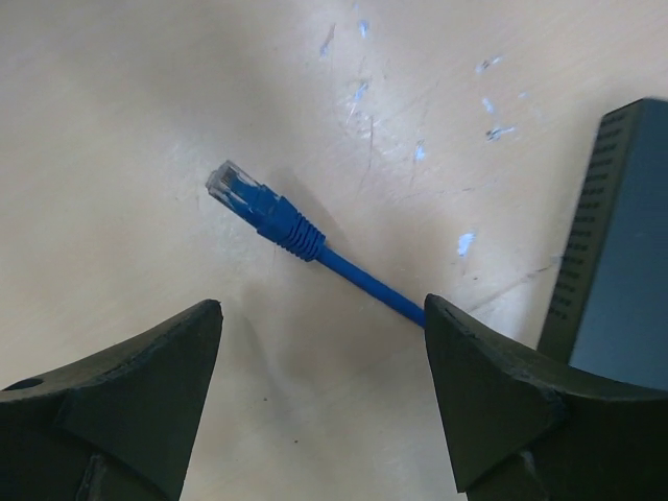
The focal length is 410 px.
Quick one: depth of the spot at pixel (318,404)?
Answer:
17.0 centimeters.
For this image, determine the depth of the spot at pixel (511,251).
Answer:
15.6 centimeters.
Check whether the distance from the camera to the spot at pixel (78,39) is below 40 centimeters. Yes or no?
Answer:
Yes.
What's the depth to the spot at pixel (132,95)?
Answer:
16.4 centimeters.
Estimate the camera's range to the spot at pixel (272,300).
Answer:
16.8 centimeters.
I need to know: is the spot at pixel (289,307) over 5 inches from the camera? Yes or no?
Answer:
Yes.
